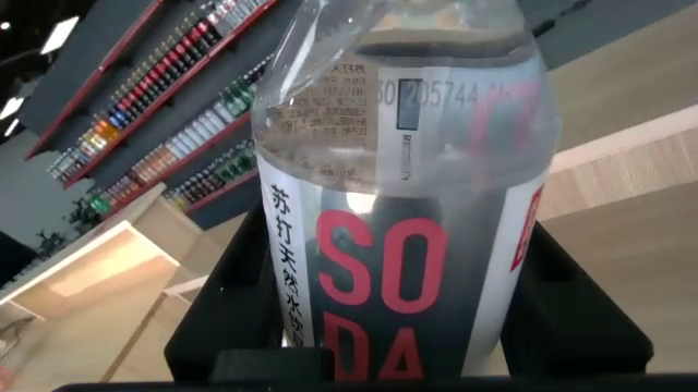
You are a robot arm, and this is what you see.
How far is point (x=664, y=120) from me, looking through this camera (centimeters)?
About 37.0 cm.

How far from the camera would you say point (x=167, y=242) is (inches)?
About 37.9 in.

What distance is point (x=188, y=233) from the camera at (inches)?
About 39.9 in.

